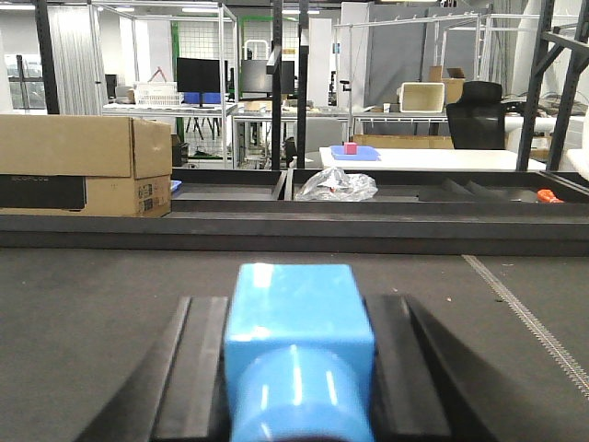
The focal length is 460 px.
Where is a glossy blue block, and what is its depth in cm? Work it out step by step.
Pixel: (299, 338)
Edges: (225, 352), (373, 352)
Size in the image = 373 − 225 = 148 px
Real size ≈ 2.8 cm
Depth = focal length × real size ÷ size in the image = 460 × 2.8 ÷ 148 = 8.7 cm
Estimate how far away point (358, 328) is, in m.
0.09
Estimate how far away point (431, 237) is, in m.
0.98
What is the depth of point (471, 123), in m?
2.79
